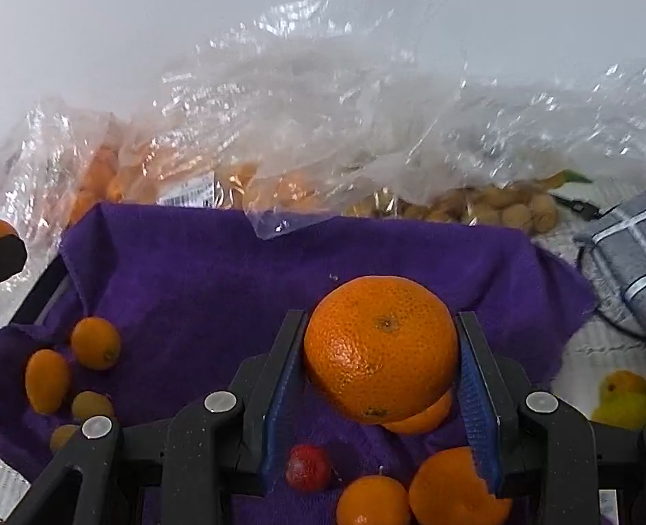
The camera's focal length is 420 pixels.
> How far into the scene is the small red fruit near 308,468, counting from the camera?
Roughly 17 centimetres.
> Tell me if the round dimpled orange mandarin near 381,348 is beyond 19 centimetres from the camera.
No.
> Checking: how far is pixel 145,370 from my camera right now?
Pixel 145,370 sits about 24 centimetres away.
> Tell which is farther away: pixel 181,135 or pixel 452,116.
That would be pixel 181,135.
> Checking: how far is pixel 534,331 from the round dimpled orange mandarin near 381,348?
Close to 13 centimetres.
